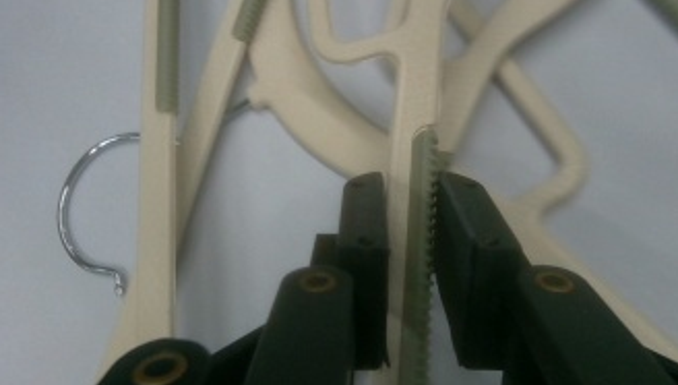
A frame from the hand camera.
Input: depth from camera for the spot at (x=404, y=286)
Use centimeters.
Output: Depth: 8.8 centimeters.
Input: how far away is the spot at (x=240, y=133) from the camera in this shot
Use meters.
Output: About 0.151 meters from the camera.
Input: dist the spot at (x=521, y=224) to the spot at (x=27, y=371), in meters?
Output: My estimate is 0.158 meters.
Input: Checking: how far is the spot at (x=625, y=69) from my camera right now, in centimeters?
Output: I'd say 12.6 centimeters.
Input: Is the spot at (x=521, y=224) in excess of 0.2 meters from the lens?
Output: no
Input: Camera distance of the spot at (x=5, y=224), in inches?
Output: It's 6.5 inches away.
